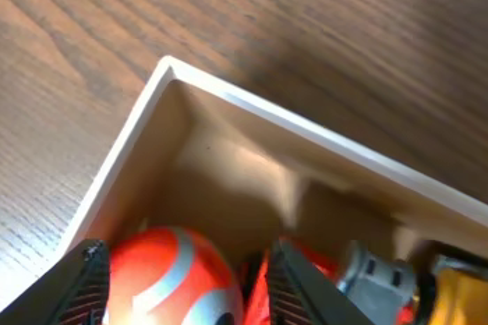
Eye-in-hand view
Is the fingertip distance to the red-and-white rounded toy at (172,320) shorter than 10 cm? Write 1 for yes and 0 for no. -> 1
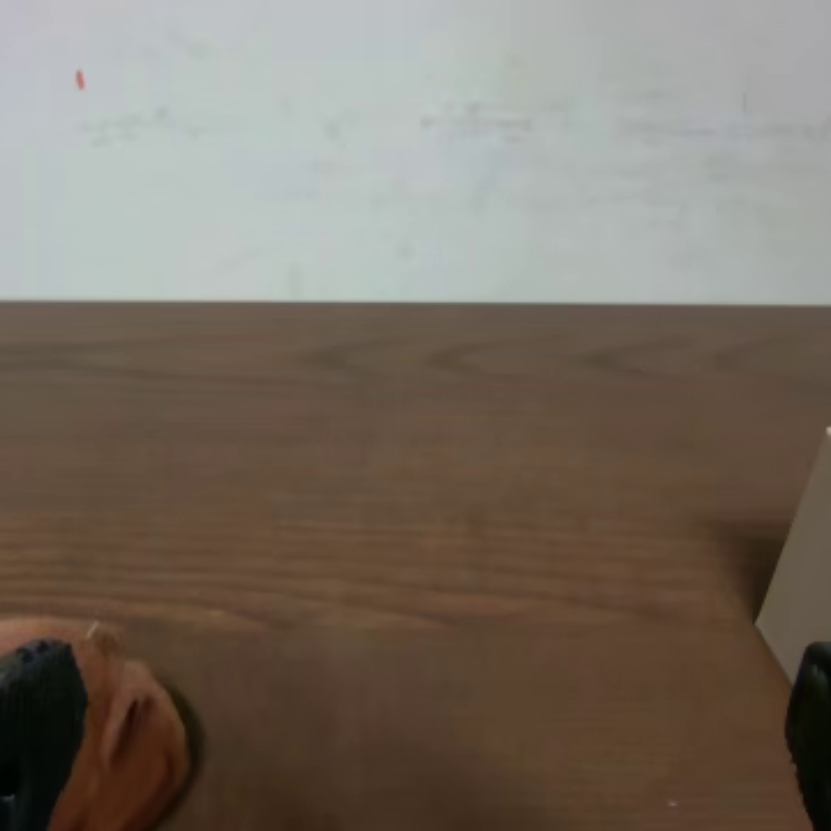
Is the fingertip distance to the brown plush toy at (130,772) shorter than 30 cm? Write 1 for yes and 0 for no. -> 1
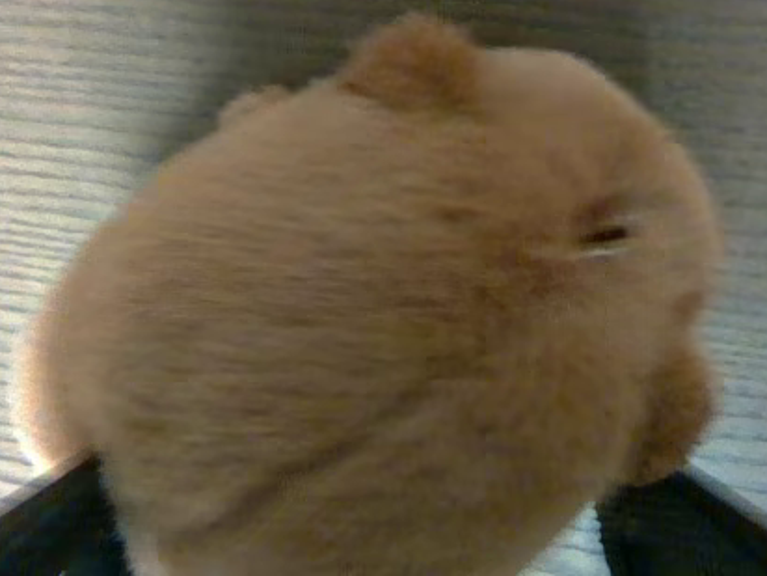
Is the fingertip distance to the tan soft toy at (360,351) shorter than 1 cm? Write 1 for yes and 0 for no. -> 0
